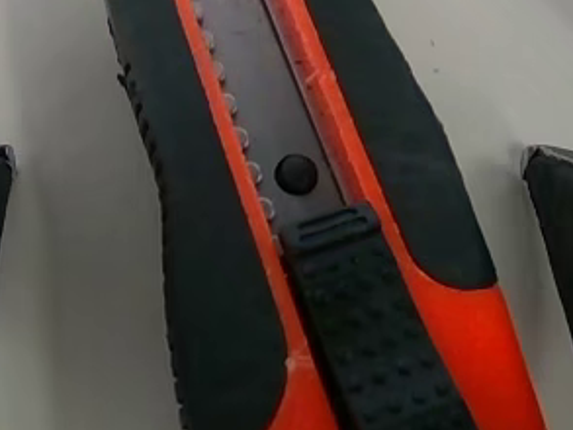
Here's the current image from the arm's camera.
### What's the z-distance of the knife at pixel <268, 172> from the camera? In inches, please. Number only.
3.5

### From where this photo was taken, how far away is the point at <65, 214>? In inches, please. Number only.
3.7

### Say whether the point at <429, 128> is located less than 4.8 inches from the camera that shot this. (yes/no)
yes

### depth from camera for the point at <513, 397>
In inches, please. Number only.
3.1

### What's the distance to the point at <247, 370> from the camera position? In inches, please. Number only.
3.0

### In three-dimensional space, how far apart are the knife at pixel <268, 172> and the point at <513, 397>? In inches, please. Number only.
1.3

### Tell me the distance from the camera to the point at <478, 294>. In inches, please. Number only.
3.2

